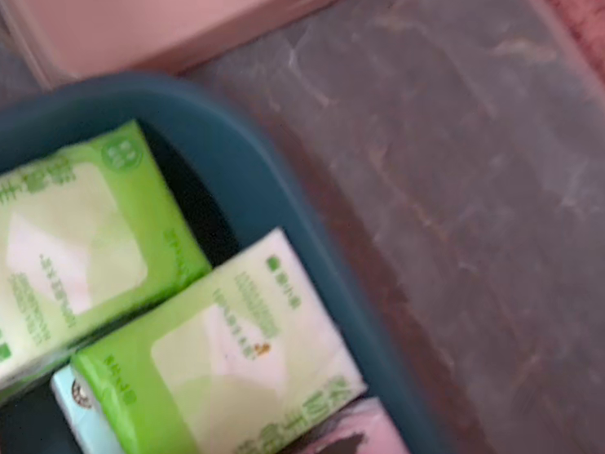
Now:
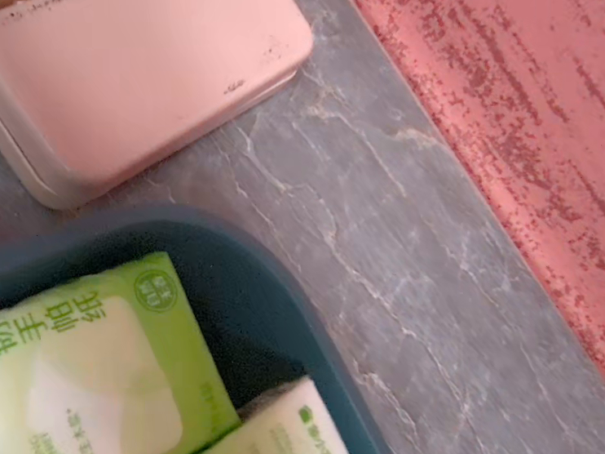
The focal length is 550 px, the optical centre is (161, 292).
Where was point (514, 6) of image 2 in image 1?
out of view
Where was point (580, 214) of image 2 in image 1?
out of view
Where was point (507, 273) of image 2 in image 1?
out of view
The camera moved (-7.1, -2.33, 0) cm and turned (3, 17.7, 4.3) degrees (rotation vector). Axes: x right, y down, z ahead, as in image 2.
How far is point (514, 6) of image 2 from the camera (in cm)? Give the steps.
Match in image 1: out of view, so can't triangulate
Depth ~ 32.6 cm
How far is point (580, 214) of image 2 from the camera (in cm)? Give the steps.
Match in image 1: out of view, so can't triangulate
Depth ~ 35.1 cm
